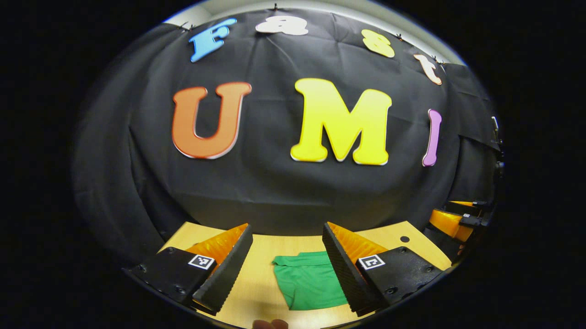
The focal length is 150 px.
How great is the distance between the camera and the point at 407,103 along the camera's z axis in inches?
15.21

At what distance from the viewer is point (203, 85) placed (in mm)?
369

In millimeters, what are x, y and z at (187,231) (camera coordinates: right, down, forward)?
(-435, 307, 440)

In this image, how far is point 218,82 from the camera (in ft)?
1.225

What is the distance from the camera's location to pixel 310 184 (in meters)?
0.449

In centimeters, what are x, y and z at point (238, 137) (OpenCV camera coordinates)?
(-16.2, -10.3, 41.7)

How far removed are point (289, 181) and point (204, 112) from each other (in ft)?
1.267

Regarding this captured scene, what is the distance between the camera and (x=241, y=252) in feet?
0.309

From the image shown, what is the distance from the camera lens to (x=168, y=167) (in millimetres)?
404

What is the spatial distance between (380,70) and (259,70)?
46.0cm

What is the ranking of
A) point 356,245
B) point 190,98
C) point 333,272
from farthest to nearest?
1. point 190,98
2. point 333,272
3. point 356,245

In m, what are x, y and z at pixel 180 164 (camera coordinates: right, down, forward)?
(-0.397, -0.013, 0.412)

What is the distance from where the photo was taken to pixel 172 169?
1.346ft

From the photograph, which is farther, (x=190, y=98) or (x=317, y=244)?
(x=317, y=244)

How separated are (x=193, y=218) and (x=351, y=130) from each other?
27.74 inches

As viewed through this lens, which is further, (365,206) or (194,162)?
(365,206)

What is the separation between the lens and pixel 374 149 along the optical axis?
430 mm

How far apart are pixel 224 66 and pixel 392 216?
0.974m

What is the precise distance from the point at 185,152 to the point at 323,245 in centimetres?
63.0

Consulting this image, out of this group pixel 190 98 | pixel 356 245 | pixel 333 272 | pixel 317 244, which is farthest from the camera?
pixel 317 244

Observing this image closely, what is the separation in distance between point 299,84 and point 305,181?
348 millimetres

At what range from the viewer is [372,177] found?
45.0 centimetres

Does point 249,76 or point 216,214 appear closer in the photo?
point 249,76
